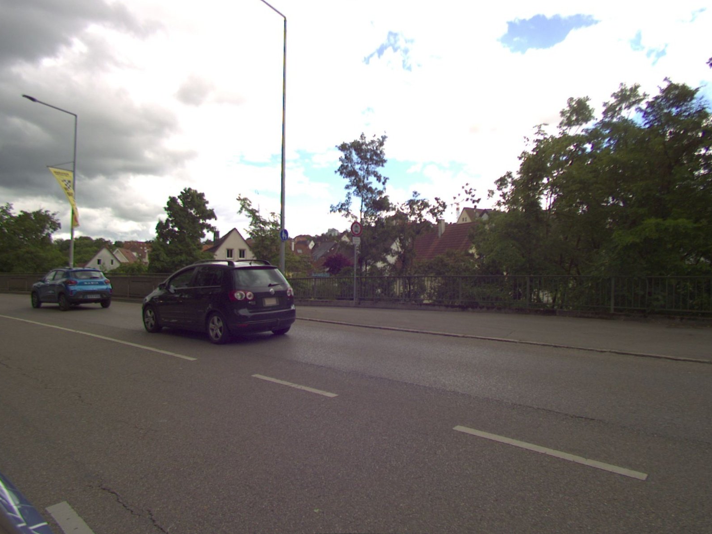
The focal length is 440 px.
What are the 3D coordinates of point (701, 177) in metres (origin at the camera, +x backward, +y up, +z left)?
(-11.17, 2.18, -8.66)

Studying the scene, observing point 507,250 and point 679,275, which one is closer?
point 679,275

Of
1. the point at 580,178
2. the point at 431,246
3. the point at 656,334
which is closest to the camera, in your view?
the point at 656,334

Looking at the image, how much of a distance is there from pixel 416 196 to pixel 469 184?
2454 millimetres

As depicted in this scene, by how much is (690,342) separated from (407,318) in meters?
6.34

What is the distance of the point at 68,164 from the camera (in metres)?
25.9

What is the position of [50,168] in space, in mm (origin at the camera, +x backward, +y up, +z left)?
(-25116, 5427, 17325)

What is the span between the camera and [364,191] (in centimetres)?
2291

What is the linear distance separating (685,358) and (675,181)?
8.01 meters

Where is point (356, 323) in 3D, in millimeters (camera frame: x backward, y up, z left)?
(-10877, -1351, 2)

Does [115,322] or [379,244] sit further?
[379,244]

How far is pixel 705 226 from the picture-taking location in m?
11.8

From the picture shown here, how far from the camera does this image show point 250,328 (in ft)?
25.3

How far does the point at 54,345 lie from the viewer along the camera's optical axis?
8521 millimetres

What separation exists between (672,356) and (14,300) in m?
26.3

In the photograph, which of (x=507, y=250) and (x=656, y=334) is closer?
(x=656, y=334)

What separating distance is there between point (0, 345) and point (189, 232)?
74.6 feet

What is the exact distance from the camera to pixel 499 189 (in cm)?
2204

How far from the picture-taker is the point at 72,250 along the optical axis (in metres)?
26.0

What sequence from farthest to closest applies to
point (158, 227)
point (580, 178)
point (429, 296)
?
point (158, 227) > point (429, 296) > point (580, 178)

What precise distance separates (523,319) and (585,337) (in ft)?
11.8

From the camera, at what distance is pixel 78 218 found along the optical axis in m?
25.9

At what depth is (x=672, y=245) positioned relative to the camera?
41.1ft
